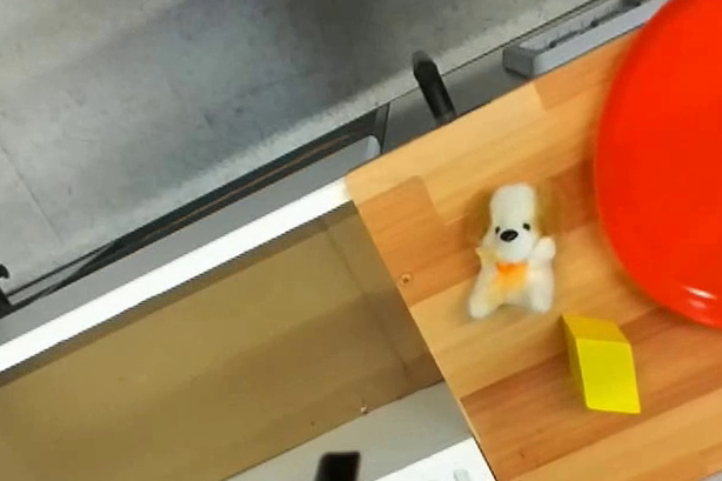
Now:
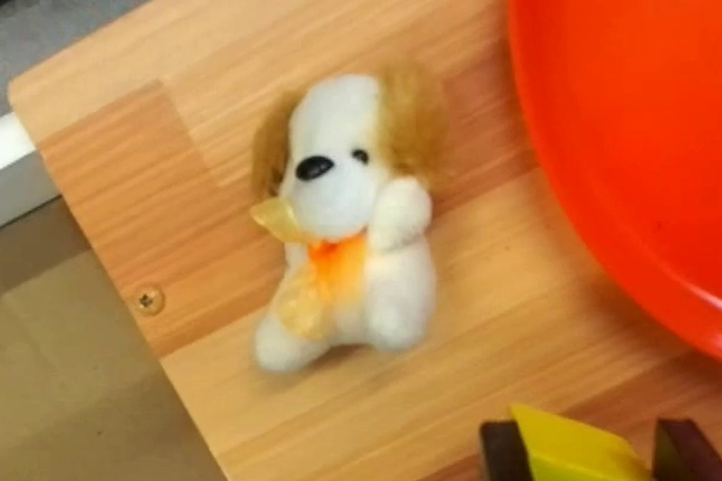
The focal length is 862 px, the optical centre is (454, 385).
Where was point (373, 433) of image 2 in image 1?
[512, 343]
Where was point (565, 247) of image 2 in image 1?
[610, 255]
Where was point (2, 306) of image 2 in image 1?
[271, 261]
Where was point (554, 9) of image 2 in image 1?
[613, 157]
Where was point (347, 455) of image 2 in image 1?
[499, 353]
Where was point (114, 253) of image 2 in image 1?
[390, 256]
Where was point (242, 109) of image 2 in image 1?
[457, 189]
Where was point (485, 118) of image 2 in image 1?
[575, 195]
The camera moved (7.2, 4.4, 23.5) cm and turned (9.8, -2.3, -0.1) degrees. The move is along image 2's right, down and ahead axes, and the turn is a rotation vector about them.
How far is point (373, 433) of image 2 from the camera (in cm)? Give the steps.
Same point in image 1: (512, 343)
Lens distortion: small
Corrected for the turn = (512, 343) rotated by (-9.8, 2.3, 0.1) degrees = (547, 491)
Disparity in x = 547 - 373 = 174 px
Pixels from centre = 547 - 454 = 93 px
Depth = (focal length * move right - pixels from centre * move ahead) / disparity = (862 * 7.2 - 93 * 23.5) / 174 = (6206.4 - 2185.5) / 174 = 4020.9 / 174 = 23.1 cm
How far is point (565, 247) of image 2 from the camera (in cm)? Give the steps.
Same point in image 1: (610, 255)
Lens distortion: small
Corrected for the turn = (610, 255) rotated by (-9.8, 2.3, 0.1) degrees = (644, 403)
Disparity in y = 403 - 247 = 156 px
Pixels from centre = 403 - 385 = 18 px
Depth = (focal length * move down - pixels from centre * move ahead) / disparity = (862 * 4.4 - 18 * 23.5) / 156 = (3792.8 - 423) / 156 = 3369.8 / 156 = 21.6 cm
